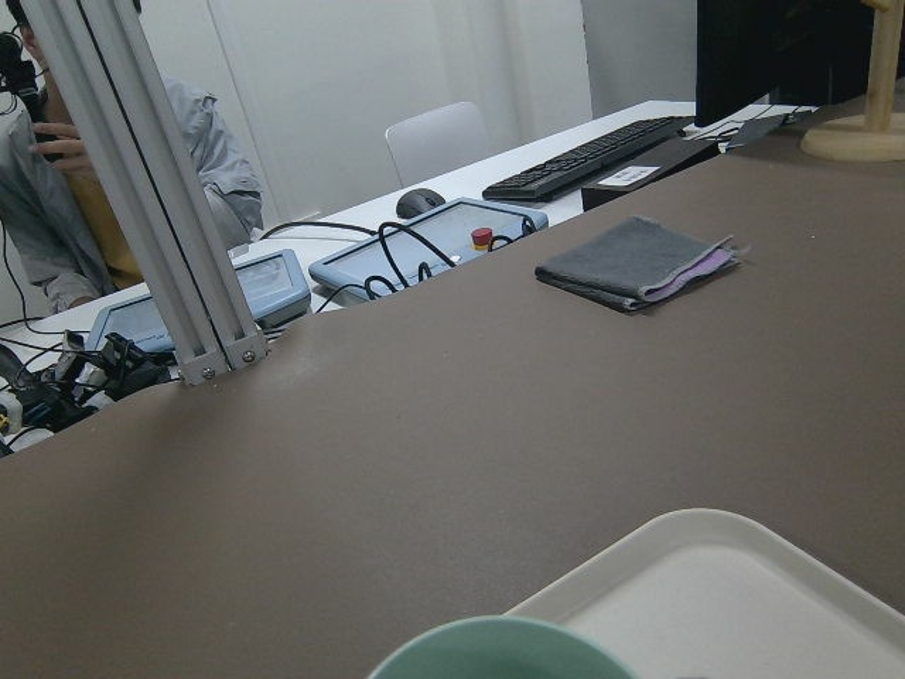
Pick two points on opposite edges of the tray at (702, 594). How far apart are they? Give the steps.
Real size ≈ 12.5 cm
Edge pixels: (535, 594), (868, 594)
Size in the image = 868 - 535 = 333 px
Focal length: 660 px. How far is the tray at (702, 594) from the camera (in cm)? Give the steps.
Depth = focal length · real size / size in the image = 660 · 12.5 / 333 = 24.8 cm
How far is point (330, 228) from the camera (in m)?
1.19
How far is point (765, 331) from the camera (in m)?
0.43
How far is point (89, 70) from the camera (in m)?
0.42
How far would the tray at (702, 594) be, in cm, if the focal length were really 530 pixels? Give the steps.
Depth = focal length · real size / size in the image = 530 · 12.5 / 333 = 19.9 cm
